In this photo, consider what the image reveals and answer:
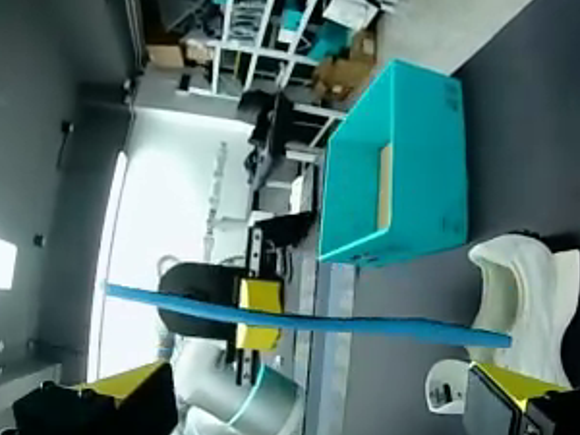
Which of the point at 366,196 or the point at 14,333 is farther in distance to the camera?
the point at 14,333

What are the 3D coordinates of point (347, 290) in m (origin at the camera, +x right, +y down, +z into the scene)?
(0.156, 0.203, 1.102)

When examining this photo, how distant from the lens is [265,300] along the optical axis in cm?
26.6

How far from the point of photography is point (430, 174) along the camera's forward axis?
0.595 m

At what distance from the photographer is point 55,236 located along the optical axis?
14.984 feet

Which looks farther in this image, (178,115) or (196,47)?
(178,115)

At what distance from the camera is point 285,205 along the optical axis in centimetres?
493.6

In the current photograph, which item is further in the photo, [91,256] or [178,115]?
[178,115]

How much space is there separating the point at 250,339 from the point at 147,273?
4799 mm

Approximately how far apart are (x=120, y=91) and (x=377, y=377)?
17.390 feet

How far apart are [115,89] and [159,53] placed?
2.928 feet

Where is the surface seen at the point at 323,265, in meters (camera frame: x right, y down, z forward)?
(0.120, 0.173, 1.444)

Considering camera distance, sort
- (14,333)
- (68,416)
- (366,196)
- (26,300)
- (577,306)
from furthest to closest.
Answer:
(26,300) → (14,333) → (366,196) → (577,306) → (68,416)

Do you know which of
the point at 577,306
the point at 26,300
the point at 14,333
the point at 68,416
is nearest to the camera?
the point at 68,416

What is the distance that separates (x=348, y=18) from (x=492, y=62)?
3245 mm

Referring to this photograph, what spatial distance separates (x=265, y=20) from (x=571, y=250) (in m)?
3.811

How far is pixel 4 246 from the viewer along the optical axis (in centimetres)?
209.5

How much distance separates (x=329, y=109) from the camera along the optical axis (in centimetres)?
427.1

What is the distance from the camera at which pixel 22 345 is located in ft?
12.974

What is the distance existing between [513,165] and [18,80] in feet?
13.902

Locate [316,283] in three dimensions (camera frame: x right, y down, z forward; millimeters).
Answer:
(95, 241, 1480)

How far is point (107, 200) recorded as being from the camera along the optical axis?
4788 mm

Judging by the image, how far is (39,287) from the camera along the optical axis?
4421mm
